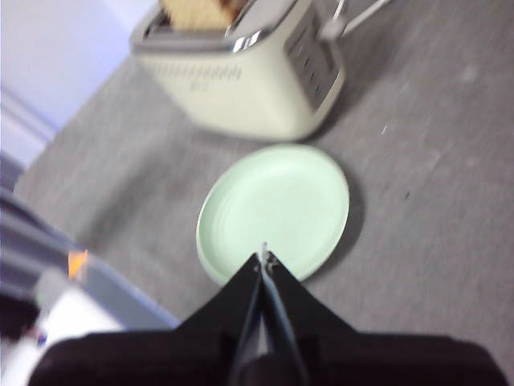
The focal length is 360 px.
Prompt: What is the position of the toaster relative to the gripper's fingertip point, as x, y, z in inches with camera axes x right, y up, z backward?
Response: 0.0, 6.0, -10.7

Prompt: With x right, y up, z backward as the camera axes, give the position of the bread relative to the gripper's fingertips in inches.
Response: -3.5, 9.4, -11.9

